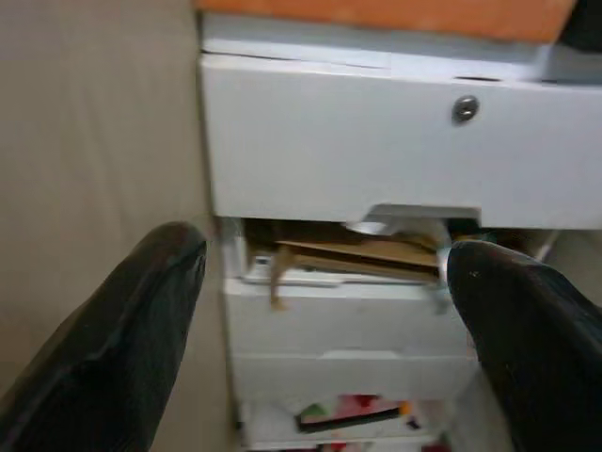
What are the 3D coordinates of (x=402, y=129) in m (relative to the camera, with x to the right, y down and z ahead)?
(0.081, -0.079, 0.312)

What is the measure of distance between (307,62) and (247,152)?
0.084 m

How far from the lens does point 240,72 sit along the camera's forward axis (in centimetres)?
27.6

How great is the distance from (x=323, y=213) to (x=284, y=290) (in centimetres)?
12.8

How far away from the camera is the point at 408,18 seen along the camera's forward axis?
0.272 m

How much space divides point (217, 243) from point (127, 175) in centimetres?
21.2

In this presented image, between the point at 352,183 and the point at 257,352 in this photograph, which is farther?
the point at 257,352

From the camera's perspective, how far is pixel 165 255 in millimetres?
77

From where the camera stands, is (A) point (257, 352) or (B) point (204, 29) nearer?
(B) point (204, 29)

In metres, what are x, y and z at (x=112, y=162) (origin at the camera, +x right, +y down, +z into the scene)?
(-0.092, -0.031, 0.185)

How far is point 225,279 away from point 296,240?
10.5 cm

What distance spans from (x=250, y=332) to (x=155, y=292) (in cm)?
45.0

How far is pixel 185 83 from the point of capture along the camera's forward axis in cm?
29.1

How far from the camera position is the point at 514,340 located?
73 millimetres

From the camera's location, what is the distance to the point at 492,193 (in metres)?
0.361

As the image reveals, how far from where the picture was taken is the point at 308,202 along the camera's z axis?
14.03 inches

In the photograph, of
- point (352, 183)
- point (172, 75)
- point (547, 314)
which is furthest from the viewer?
point (352, 183)

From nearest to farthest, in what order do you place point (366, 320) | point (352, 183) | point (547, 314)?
point (547, 314), point (352, 183), point (366, 320)

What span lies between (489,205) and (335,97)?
19.2 cm

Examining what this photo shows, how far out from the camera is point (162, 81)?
0.253 meters

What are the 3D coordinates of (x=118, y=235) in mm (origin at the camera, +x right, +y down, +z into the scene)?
(-93, 5, 195)

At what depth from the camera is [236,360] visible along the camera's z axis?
1.786 feet
